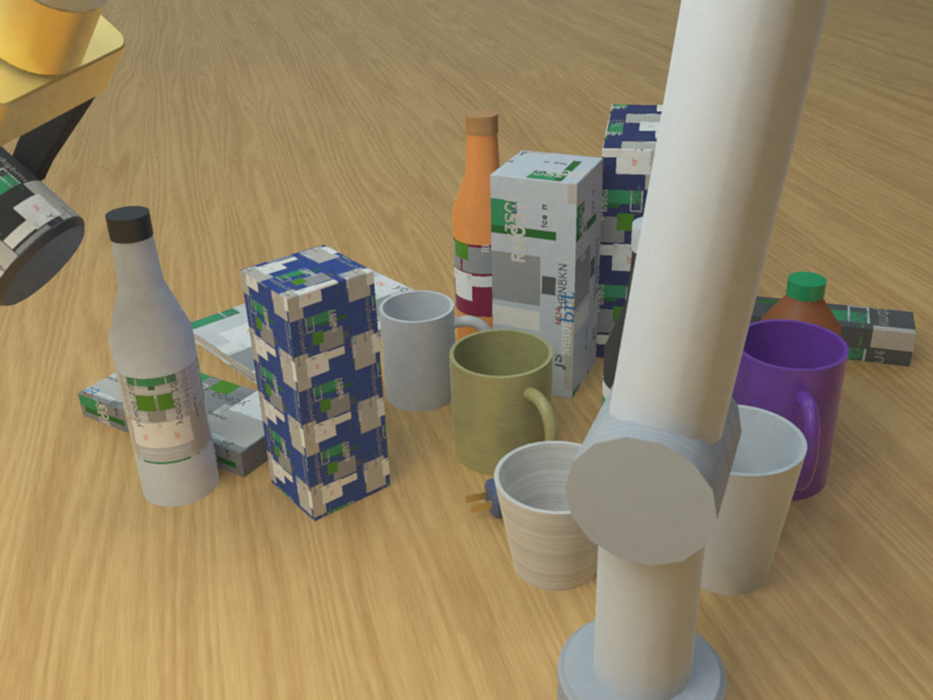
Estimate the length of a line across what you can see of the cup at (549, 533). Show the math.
Real size ≈ 10.3 cm
Opposite edges: (535, 442), (559, 590)
Size in pixels = sqrt((559 - 535)^2 + (590 - 442)^2) = 150 px
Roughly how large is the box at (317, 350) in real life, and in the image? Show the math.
Real size ≈ 19.8 cm
Opposite edges: (303, 251), (341, 508)
Size in pixels = sqrt((341 - 303)^2 + (508 - 251)^2) = 260 px
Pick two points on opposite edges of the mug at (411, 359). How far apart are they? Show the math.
Real size ≈ 10.8 cm
Opposite edges: (389, 401), (446, 296)
Size in pixels = sqrt((446 - 389)^2 + (401 - 296)^2) = 119 px
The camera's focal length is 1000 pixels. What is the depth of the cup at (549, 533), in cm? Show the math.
Distance = focal length * real size / size in pixels = 1000 * 10.3 / 150 = 68.7 cm
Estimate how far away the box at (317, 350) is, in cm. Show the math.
Distance = focal length * real size / size in pixels = 1000 * 19.8 / 260 = 76.2 cm
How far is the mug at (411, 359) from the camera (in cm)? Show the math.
Distance = focal length * real size / size in pixels = 1000 * 10.8 / 119 = 90.8 cm
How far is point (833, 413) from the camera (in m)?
0.74
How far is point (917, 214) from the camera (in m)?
1.29
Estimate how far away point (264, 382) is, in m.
0.75
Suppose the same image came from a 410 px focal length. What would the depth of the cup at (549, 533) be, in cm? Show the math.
Distance = focal length * real size / size in pixels = 410 * 10.3 / 150 = 28.2 cm
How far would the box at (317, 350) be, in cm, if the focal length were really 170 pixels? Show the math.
Distance = focal length * real size / size in pixels = 170 * 19.8 / 260 = 12.9 cm
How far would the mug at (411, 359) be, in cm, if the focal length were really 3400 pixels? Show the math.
Distance = focal length * real size / size in pixels = 3400 * 10.8 / 119 = 308.6 cm
